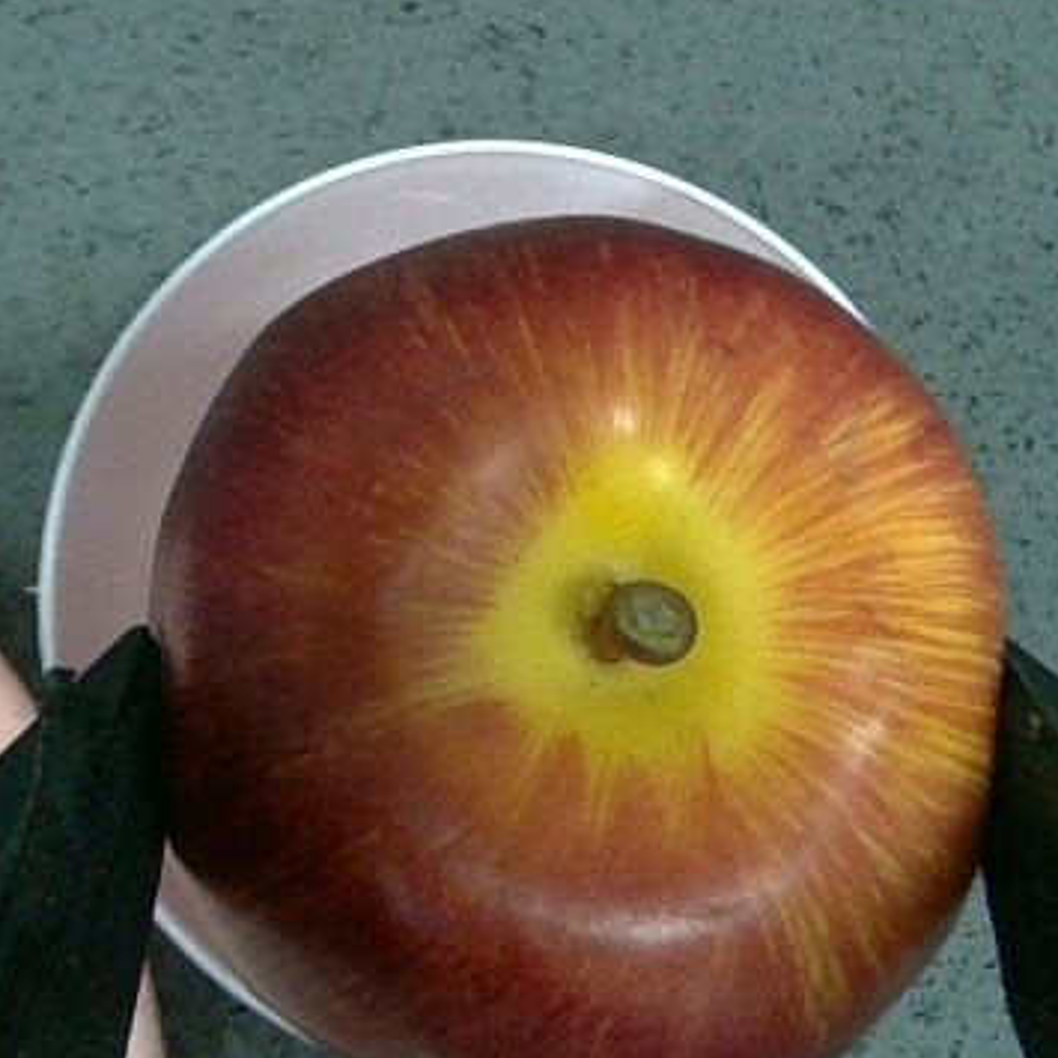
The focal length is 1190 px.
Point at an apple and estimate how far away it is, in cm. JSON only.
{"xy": [576, 594], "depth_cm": 8.6}
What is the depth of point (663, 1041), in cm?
8.1
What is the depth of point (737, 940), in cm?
8.1
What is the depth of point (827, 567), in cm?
8.8
